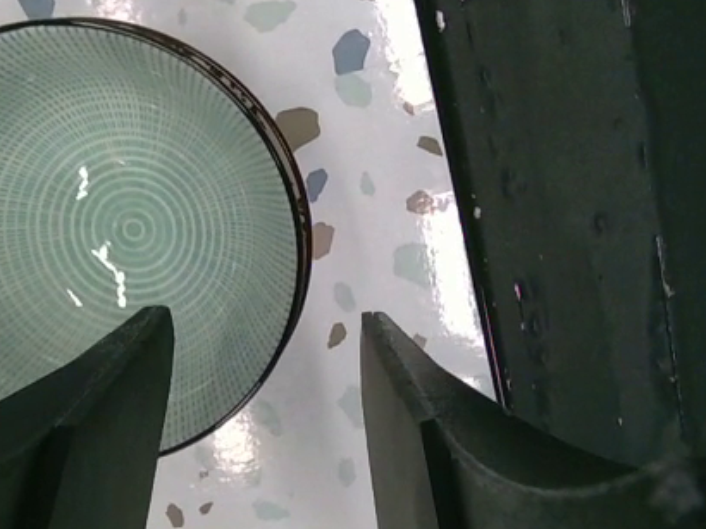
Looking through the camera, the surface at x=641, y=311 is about 25.2 centimeters away.
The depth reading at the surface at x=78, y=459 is 8.3 centimeters.
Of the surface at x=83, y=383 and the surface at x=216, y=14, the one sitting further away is the surface at x=216, y=14.
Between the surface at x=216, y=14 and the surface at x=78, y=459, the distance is 17.2 centimeters.
